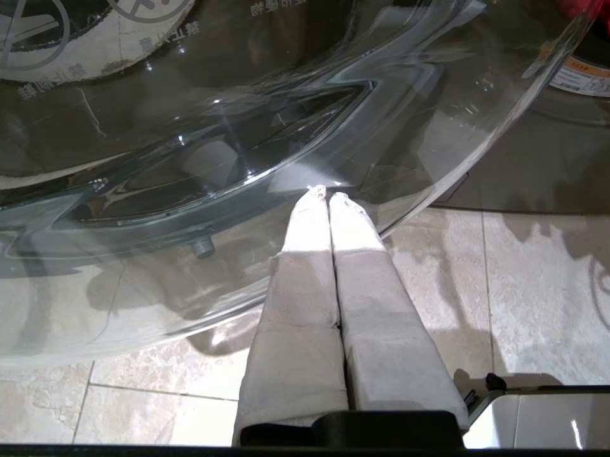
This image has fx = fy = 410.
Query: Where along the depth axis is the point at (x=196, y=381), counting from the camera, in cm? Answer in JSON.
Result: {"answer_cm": 66.6}
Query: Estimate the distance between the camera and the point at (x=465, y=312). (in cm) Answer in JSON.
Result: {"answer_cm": 73.0}
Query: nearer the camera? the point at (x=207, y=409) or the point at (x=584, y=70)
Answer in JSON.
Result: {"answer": "point at (x=584, y=70)"}
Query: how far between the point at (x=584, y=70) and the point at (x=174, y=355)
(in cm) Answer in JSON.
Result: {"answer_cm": 70.2}
